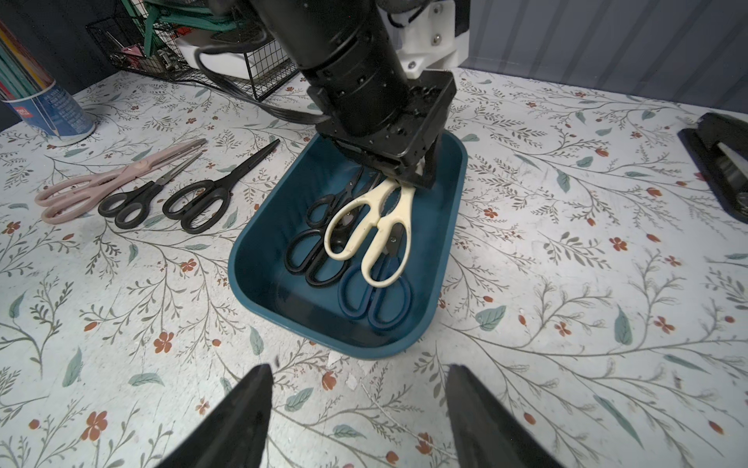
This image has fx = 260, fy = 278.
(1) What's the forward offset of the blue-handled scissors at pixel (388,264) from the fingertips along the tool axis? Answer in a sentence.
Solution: In the gripper's forward direction, the gap from the tips to the blue-handled scissors at pixel (388,264) measures 0.159 meters.
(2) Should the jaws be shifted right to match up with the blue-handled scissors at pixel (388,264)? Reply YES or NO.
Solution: YES.
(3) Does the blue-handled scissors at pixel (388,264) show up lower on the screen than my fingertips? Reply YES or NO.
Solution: NO.
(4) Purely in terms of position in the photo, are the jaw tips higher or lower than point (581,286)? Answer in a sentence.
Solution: In the photo, the jaw tips appear lower than point (581,286).
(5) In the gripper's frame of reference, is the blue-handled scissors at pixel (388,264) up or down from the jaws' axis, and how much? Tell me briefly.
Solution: The gripper should go 0.059 meters down.
